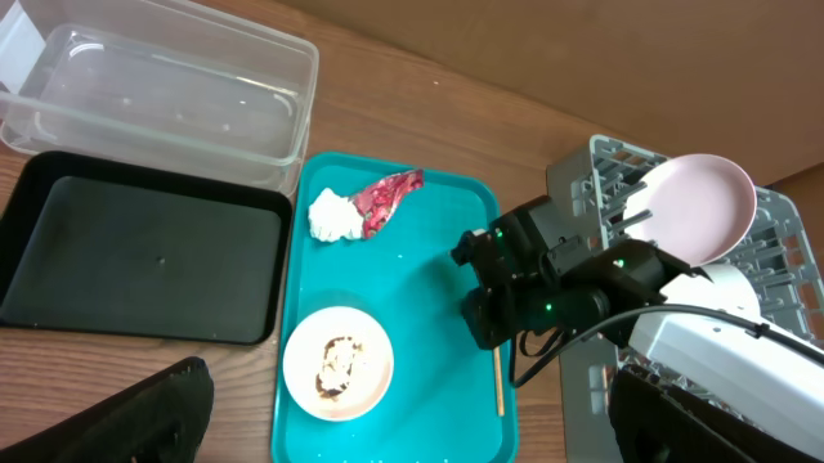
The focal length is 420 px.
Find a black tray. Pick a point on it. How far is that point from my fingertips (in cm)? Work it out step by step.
Where the fingertips would meet: pixel (408, 381), depth ≈ 9.5 cm
Black tray: pixel (144, 248), depth ≈ 47.2 cm
Forward = object depth - fingertip depth = 47.2 - 9.5 = 37.7 cm
Right of the fingertips ≈ -30.4 cm
Down from the fingertips ≈ -1.6 cm
Straight-line distance = √(forward² + right² + down²) = √(37.7² + (-30.4)² + (-1.6)²) = 48.5 cm
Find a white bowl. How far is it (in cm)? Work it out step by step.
Position in the image: (336, 322)
Edge pixels: (298, 404), (378, 324)
Size in pixels = √((378 - 298)² + (404 - 324)²) = 113 px
Real size ≈ 12.0 cm
Depth = focal length × real size / size in pixels = 420 × 12.0 / 113 = 44.6 cm
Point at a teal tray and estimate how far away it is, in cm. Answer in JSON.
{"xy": [390, 275], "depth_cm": 56.5}
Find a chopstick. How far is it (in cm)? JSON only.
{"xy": [498, 398], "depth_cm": 55.5}
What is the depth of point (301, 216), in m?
0.546
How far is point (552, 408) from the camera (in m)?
0.582
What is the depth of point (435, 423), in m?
0.517
